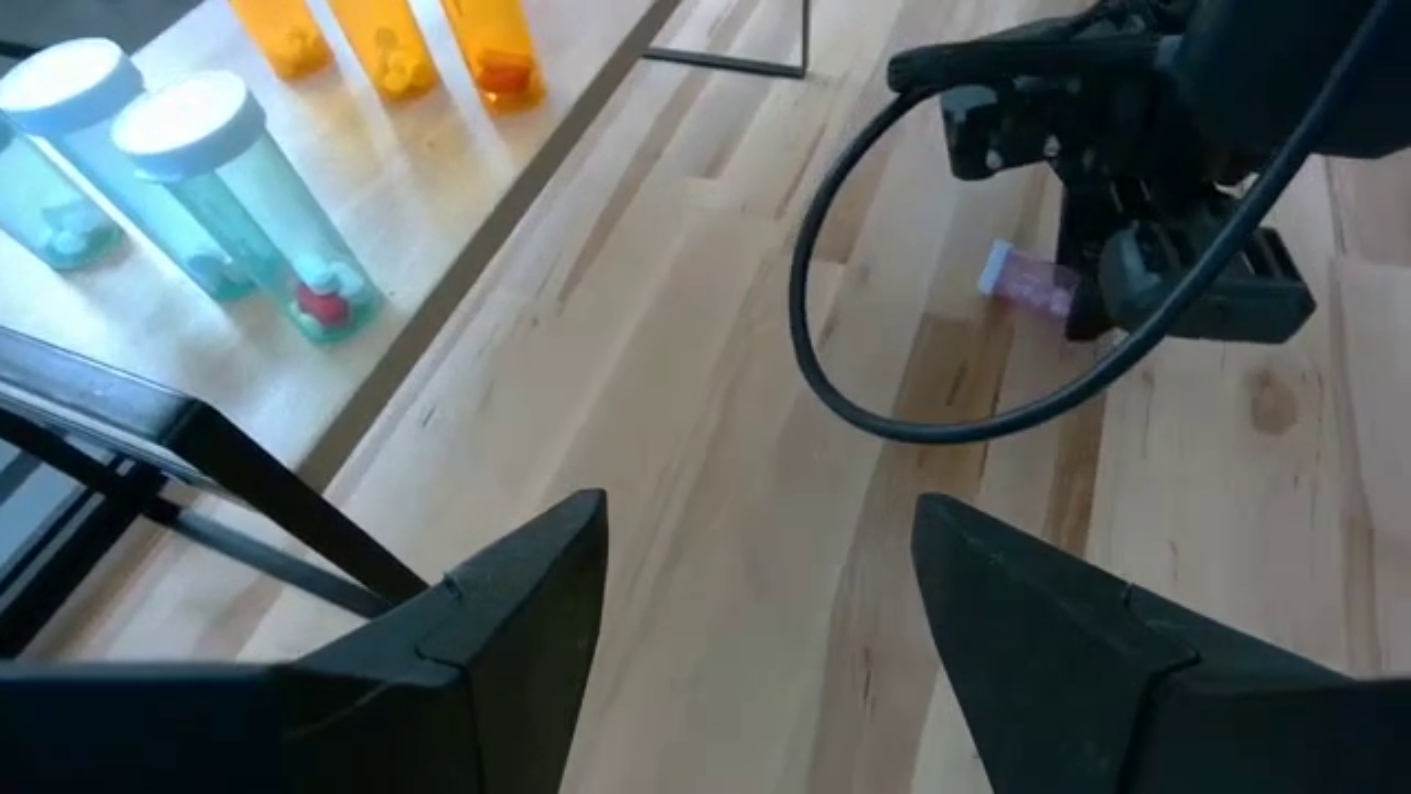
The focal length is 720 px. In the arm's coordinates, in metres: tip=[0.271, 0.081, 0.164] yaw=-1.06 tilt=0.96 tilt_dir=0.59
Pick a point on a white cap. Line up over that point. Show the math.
White cap: at (188, 124)
Going straight down, the gripper lands at: (795, 742)
Offset right in the image ≈ -0.110 m
Offset up in the image ≈ 0.076 m
Image right, in the arm's axes = (cos(yaw), sin(yaw)) = (cos(-1.06), sin(-1.06)) = (0.489, -0.872)
Image up, in the arm's axes = (-sin(yaw), cos(yaw)) = (0.872, 0.489)
Move = offset right · image right + offset up · image up = -0.110 · (0.489, -0.872) + 0.076 · (0.872, 0.489) = (0.012, 0.133) m
Goal = tip + move = (0.271, 0.081) + (0.012, 0.133) = (0.283, 0.214) m
Length of the move = √(0.012² + 0.133²) = 0.134 m
Lined up before the move (within 0.02 m)? 0.134 ≥ 0.02, so no
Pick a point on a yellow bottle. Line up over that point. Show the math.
Yellow bottle: at (512, 98)
Going straight down, the gripper lands at: (795, 742)
Offset right in the image ≈ -0.078 m
Offset up in the image ≈ 0.165 m
Image right, in the arm's axes = (cos(yaw), sin(yaw)) = (cos(-1.06), sin(-1.06)) = (0.489, -0.872)
Image up, in the arm's axes = (-sin(yaw), cos(yaw)) = (0.872, 0.489)
Move = offset right · image right + offset up · image up = -0.078 · (0.489, -0.872) + 0.165 · (0.872, 0.489) = (0.106, 0.149) m
Goal = tip + move = (0.271, 0.081) + (0.106, 0.149) = (0.377, 0.230) m
Length of the move = √(0.106² + 0.149²) = 0.183 m
Lined up before the move (within 0.02 m)? 0.183 ≥ 0.02, so no
